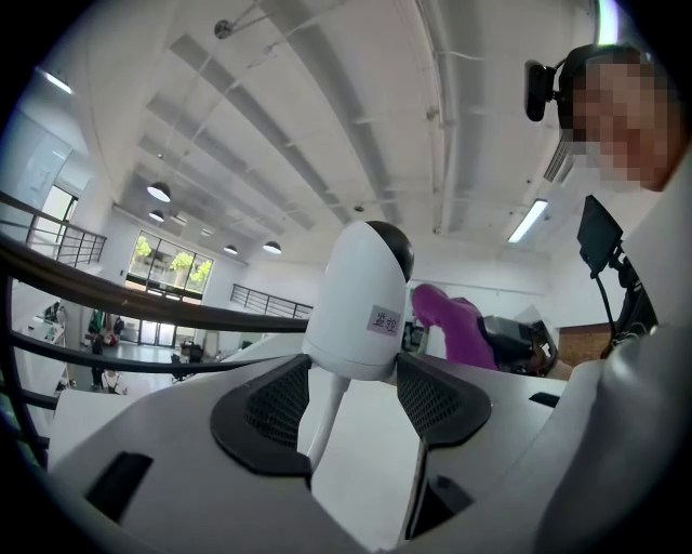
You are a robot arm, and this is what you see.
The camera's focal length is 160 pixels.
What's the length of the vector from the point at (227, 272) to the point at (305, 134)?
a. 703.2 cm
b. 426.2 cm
a.

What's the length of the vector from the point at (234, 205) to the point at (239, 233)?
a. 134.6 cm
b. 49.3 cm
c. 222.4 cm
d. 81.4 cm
c.

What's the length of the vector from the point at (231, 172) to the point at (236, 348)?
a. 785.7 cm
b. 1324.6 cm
a.

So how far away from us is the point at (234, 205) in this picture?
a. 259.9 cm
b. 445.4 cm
b.

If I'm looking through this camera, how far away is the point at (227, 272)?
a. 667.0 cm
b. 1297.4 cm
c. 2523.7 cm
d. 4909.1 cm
a.

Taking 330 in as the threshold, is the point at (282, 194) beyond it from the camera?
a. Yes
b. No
b.

